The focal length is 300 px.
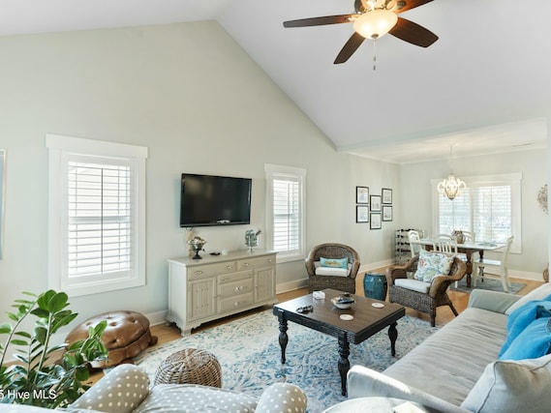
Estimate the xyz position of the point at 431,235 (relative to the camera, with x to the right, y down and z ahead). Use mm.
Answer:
(3822, 712, 7201)

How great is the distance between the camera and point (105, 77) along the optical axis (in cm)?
333

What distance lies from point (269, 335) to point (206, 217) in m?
1.72

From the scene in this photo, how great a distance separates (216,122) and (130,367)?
340 centimetres

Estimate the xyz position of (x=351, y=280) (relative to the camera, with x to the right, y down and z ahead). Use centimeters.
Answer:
(116, 114, 451)

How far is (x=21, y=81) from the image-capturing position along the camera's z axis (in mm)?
2861

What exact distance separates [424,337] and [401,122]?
321 centimetres

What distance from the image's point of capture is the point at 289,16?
12.5 ft

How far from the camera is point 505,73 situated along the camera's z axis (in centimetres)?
342

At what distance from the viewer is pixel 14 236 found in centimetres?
283

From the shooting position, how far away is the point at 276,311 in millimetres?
2781

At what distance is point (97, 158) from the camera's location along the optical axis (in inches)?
130

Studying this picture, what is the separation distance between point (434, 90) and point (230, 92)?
2.85 meters

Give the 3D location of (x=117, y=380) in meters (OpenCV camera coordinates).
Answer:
(-0.75, 0.83, 1.41)

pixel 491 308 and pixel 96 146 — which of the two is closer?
pixel 491 308

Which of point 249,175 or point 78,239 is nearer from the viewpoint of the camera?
point 78,239

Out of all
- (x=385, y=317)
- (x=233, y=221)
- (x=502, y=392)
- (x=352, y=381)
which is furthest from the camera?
(x=233, y=221)

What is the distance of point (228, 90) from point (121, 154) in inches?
72.0

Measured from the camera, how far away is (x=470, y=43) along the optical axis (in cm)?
323

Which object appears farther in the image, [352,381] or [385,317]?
[385,317]

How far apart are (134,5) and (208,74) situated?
1.26m

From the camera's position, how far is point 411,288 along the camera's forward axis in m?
3.68

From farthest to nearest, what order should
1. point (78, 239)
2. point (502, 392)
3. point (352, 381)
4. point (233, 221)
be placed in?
point (233, 221) → point (78, 239) → point (352, 381) → point (502, 392)
